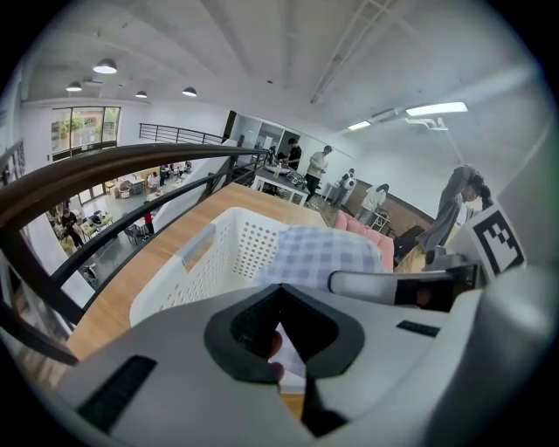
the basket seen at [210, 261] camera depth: 20 cm.
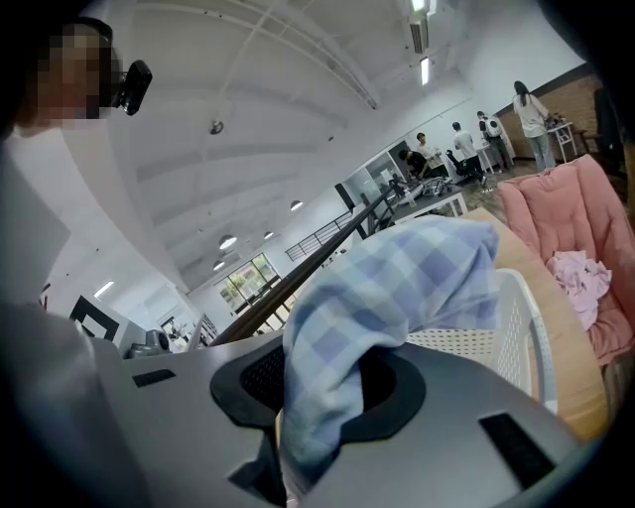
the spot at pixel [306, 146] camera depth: 408 cm.
